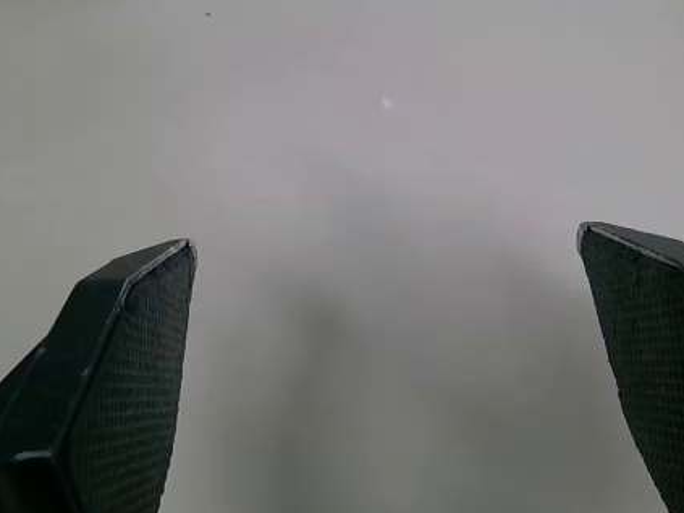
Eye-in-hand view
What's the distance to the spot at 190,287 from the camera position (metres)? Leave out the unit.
0.101
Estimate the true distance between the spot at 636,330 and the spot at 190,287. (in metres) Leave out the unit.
0.064
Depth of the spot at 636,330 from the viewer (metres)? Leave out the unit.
0.086
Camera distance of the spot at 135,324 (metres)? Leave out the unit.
0.074
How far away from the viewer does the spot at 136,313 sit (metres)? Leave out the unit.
0.075
